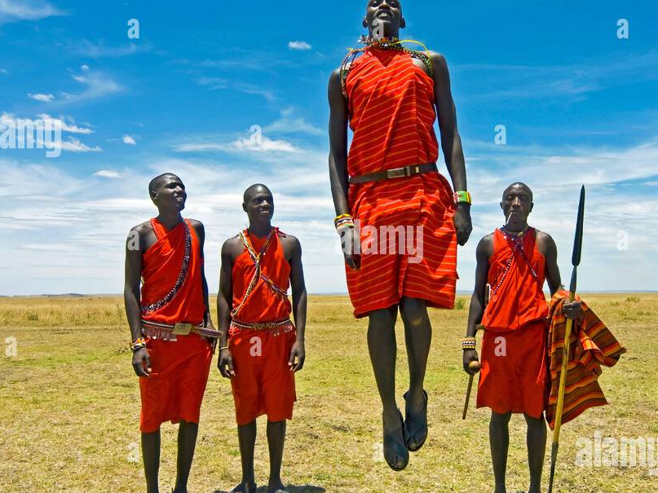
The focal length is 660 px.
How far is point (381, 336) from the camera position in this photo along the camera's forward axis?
4.56 metres

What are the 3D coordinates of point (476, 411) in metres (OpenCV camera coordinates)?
(2.67, 2.99, 11.57)

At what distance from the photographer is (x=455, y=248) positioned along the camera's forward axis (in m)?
4.68

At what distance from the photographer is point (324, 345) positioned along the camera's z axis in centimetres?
2265

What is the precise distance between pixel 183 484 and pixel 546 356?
3.94m

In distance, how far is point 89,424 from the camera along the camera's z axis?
10.8m

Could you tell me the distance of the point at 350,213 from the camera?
16.1 ft

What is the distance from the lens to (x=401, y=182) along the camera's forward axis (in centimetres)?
468

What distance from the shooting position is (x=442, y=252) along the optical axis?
4.62m

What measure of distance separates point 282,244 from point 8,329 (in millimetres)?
27896

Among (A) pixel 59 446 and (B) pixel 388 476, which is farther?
(A) pixel 59 446

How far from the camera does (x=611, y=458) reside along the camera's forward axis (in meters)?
8.23

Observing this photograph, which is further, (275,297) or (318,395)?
(318,395)

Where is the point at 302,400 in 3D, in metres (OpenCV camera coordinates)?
(-0.51, 3.01, 12.75)

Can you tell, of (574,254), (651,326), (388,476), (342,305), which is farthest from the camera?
(342,305)

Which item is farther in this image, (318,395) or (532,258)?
(318,395)

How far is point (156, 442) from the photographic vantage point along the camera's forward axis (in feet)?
21.9

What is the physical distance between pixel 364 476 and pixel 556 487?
2.25 m

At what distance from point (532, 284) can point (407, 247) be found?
220 centimetres

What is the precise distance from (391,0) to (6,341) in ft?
76.3

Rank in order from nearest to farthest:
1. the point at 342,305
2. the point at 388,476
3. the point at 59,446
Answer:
the point at 388,476, the point at 59,446, the point at 342,305

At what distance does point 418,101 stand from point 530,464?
375cm

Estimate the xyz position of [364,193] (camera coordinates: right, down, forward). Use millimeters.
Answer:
(260, -383, 4781)
